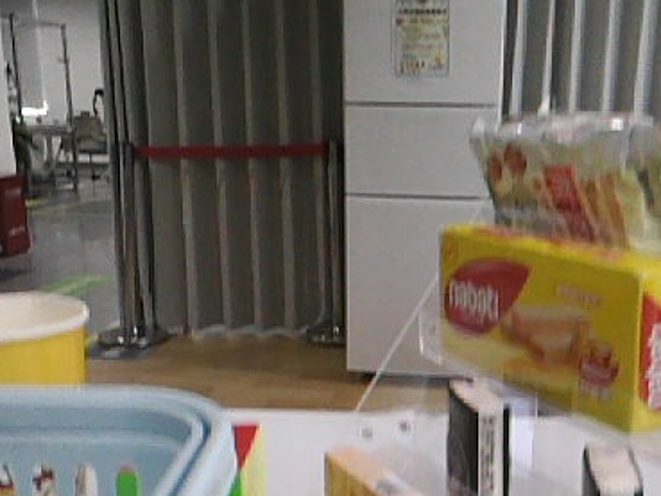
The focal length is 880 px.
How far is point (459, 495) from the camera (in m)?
0.551
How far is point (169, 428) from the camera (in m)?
0.402
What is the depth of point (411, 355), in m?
0.644
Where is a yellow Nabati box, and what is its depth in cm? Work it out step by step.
Position in the image: (574, 323)
Endpoints: (547, 398), (575, 245)
Span in the image = √((575 − 547)² + (398 − 245)²) = 156 px
True span ≈ 9.5 cm
Distance from the camera = focal length × true span / span in the image = 880 × 9.5 / 156 = 53.6 cm
